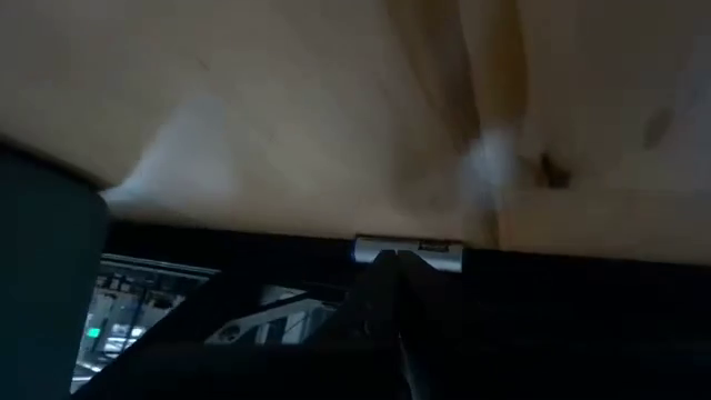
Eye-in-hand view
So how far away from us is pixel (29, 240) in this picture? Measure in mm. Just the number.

124

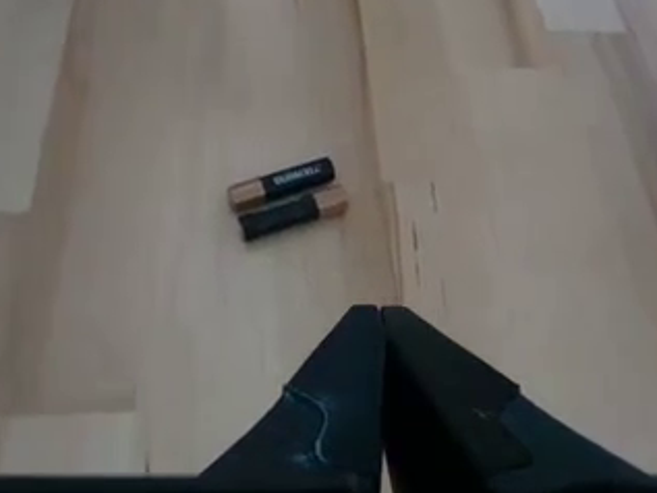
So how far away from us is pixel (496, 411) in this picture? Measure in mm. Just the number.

71

